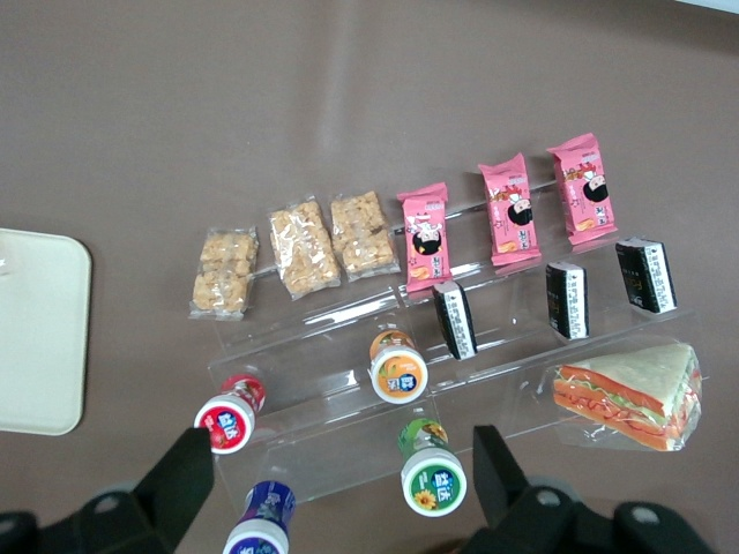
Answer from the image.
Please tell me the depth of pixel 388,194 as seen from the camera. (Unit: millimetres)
Around 574 mm.
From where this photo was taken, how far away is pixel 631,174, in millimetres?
Somewhere near 582 mm.
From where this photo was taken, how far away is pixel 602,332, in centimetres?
Roughly 52.5 cm from the viewpoint.
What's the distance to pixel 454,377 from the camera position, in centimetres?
The depth is 60.6 cm.
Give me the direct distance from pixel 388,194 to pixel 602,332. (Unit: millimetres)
That's roughly 309 mm.
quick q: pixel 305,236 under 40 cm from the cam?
no
